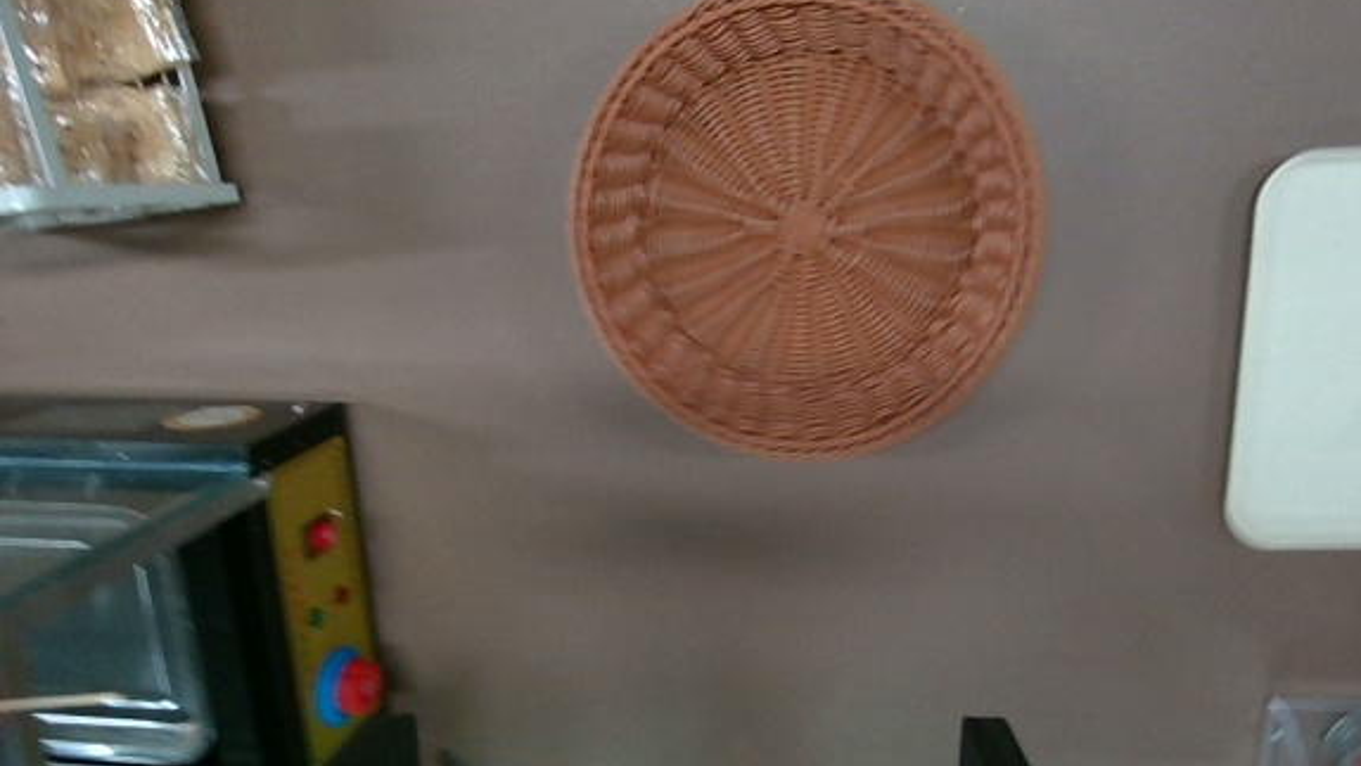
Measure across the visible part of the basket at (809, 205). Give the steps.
True size: about 29.0 cm
Opposite edges: (572, 215), (1042, 215)
Size in the image = 1042 - 572 = 470 px
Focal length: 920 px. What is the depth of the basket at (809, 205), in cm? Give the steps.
Distance from the camera = focal length * true size / size in the image = 920 * 29.0 / 470 = 56.8 cm
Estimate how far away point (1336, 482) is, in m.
0.634
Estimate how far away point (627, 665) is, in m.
0.728
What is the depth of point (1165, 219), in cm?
59.7
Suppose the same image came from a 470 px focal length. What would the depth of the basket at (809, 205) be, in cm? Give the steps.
Distance from the camera = focal length * true size / size in the image = 470 * 29.0 / 470 = 29.0 cm
